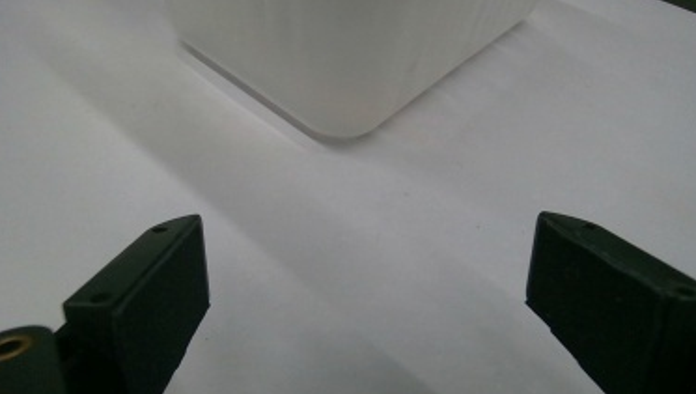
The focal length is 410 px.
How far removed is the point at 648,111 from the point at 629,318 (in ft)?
0.77

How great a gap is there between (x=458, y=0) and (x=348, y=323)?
13.9cm

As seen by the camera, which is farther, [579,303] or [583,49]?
[583,49]

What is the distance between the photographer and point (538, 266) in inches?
3.75

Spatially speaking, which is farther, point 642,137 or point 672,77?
point 672,77

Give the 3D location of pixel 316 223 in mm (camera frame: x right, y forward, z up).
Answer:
(-13, 158, -10)

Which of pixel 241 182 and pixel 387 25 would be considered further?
pixel 241 182

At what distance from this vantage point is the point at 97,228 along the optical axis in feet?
0.46

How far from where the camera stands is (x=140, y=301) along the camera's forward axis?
6.4 centimetres

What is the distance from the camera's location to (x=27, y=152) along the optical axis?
6.14 inches

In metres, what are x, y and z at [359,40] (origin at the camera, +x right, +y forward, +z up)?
(0.004, 0.141, 0.054)

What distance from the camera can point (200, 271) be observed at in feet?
0.29

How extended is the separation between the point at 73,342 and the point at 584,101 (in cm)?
27.2

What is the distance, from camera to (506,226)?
6.80 inches

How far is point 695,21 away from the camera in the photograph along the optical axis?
1.152 feet

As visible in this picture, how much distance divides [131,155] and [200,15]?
72 mm

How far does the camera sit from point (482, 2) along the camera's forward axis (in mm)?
198

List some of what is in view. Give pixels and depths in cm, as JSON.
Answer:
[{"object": "container", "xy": [349, 45], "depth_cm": 14.3}]
